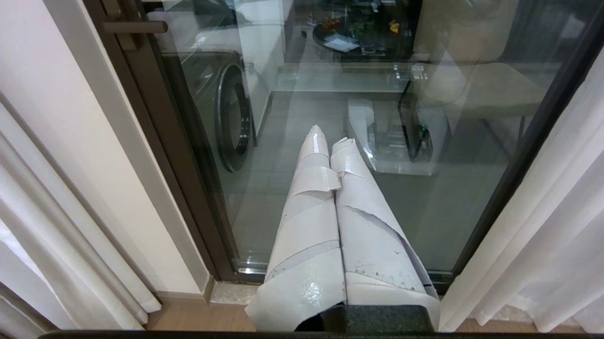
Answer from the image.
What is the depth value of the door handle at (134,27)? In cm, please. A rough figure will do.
57 cm, roughly.
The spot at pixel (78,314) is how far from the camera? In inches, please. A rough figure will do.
Its depth is about 39 in.
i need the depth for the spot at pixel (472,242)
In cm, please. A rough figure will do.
About 102 cm from the camera.
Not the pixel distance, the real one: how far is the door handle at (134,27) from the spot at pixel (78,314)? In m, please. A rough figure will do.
They're about 0.92 m apart.
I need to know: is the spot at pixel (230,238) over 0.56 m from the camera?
yes
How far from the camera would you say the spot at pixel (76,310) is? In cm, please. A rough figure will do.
I'd say 97 cm.
